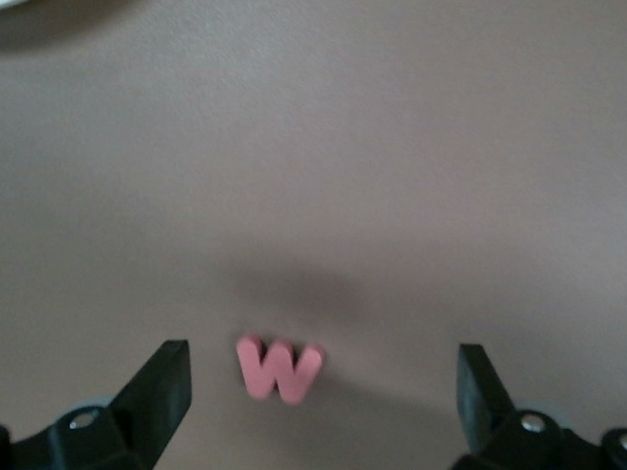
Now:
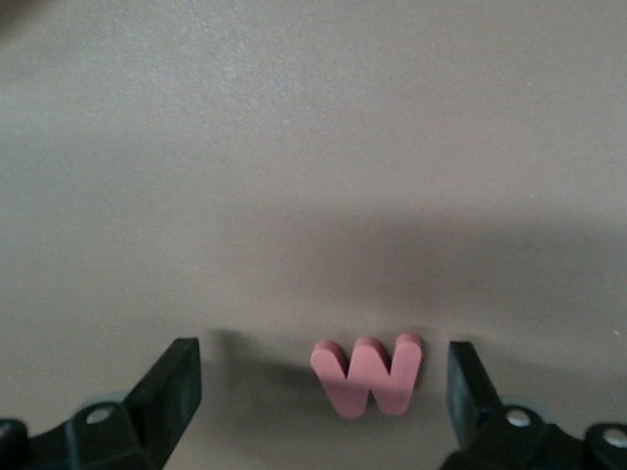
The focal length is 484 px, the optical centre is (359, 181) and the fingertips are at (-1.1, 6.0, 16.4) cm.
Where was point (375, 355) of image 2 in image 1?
[287, 356]
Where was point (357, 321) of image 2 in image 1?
[280, 327]
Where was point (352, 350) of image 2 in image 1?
[271, 347]
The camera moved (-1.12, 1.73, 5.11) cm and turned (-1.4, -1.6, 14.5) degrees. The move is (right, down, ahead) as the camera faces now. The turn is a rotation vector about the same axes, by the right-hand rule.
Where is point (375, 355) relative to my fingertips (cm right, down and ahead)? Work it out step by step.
Same point in image 1: (287, 356)
Lens distortion: small
Corrected for the turn = (287, 356) rotated by (1.4, 1.6, -14.5) degrees = (345, 353)
Disparity in x = 345 - 375 = -30 px
Pixels from centre = 345 - 359 = -14 px
Depth = (focal length * move right - pixels from centre * move ahead) / disparity = (484 * (-1.12) - (-14) * 5.11) / (-30) = (-542.08 - (-71.54)) / (-30) = -470.54 / (-30) = 15.7 cm
Right of the camera = (x - centre x) * depth / focal length = (375 - 359) * 15.7 / 484 = 0.5 cm
Down from the camera = (y - centre y) * depth / focal length = (355 - 181) * 15.7 / 484 = 5.6 cm
Offset = (right, down, depth) - fingertips = (0.5, 5.6, 15.7) - (-1.1, 6.0, 16.4) = (1.6, -0.4, -0.7) cm
Between the fingers? yes
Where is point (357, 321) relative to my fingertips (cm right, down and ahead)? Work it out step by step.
Same point in image 1: (280, 327)
Lens distortion: small
Corrected for the turn = (280, 327) rotated by (1.4, 1.6, -14.5) degrees = (331, 327)
Disparity in x = 331 - 357 = -26 px
Pixels from centre = 331 - 359 = -28 px
Depth = (focal length * move right - pixels from centre * move ahead) / disparity = (484 * (-1.12) - (-28) * 5.11) / (-26) = (-542.08 - (-143.08)) / (-26) = -399 / (-26) = 15.3 cm
Right of the camera = (x - centre x) * depth / focal length = (357 - 359) * 15.3 / 484 = -0.1 cm
Down from the camera = (y - centre y) * depth / focal length = (321 - 181) * 15.3 / 484 = 4.4 cm
Offset = (right, down, depth) - fingertips = (-0.1, 4.4, 15.3) - (-1.1, 6.0, 16.4) = (1.0, -1.6, -1.1) cm
Between the fingers? maybe
